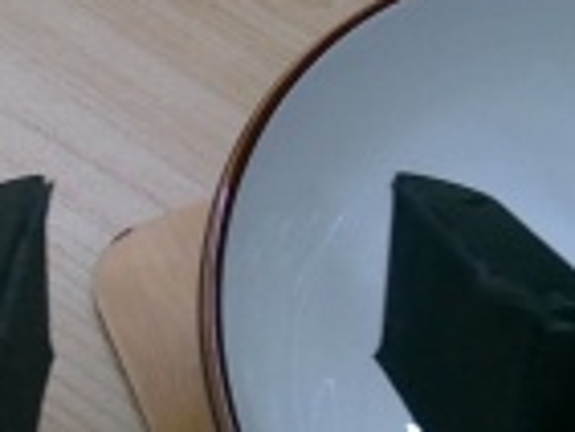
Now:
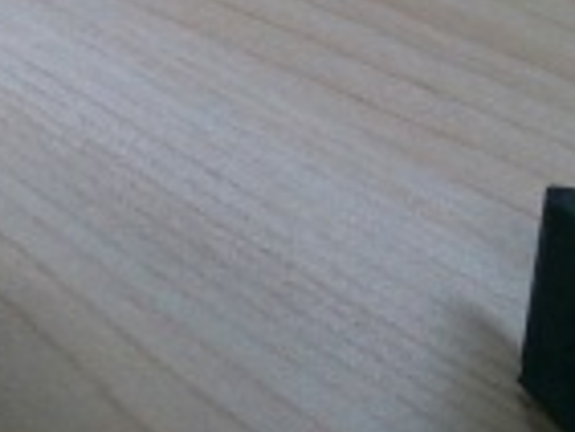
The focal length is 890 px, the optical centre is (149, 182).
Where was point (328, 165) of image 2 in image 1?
out of view
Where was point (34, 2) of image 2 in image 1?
out of view
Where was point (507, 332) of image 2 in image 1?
moved
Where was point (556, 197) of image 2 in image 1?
on the gripper
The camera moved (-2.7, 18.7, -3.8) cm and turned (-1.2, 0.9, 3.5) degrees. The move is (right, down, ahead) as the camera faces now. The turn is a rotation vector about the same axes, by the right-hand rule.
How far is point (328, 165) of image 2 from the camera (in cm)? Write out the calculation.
Match in image 1: out of view, so can't triangulate
Estimated depth ≈ 11.8 cm
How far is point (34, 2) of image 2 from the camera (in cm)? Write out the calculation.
Match in image 1: out of view, so can't triangulate
Estimated depth ≈ 13.2 cm
